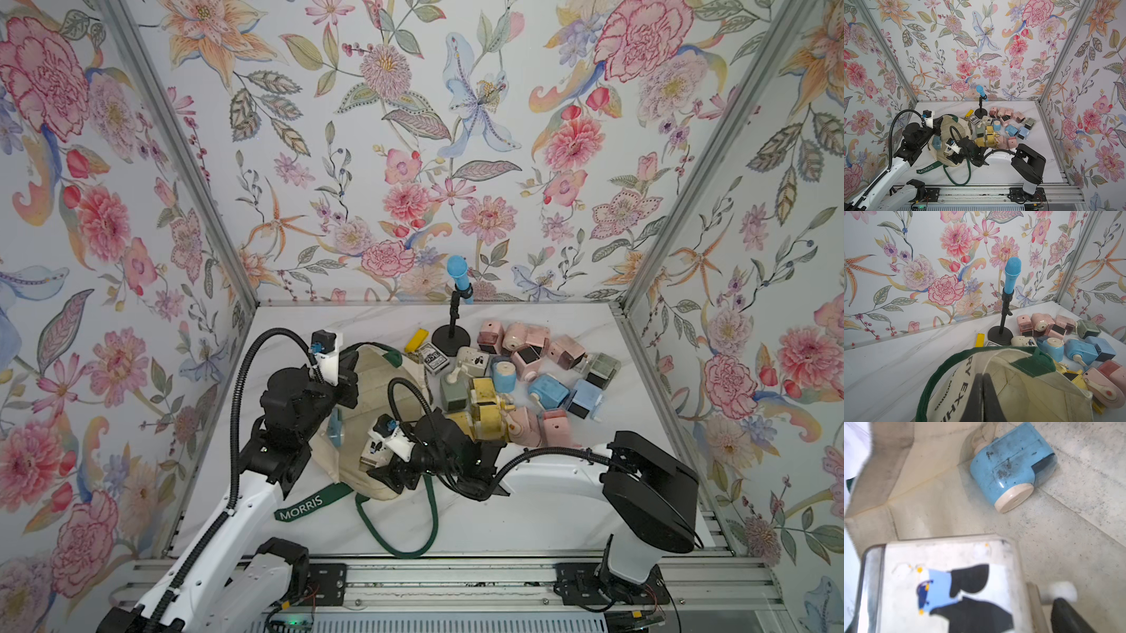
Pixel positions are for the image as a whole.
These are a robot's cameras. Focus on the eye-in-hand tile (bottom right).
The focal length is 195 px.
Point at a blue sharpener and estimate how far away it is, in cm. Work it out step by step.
Location: (1011, 465)
Edge pixels: (996, 439), (1032, 493)
Size in the image = √((1032 - 996)² + (493 - 439)²) = 65 px
Physical size ≈ 7.0 cm
Distance = focal length · physical size / size in the image = 195 · 7.0 / 65 = 21.0 cm
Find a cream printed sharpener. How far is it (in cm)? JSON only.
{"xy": [942, 585], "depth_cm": 6.9}
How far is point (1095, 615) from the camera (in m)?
0.19
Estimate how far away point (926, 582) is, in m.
0.07
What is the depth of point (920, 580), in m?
0.07
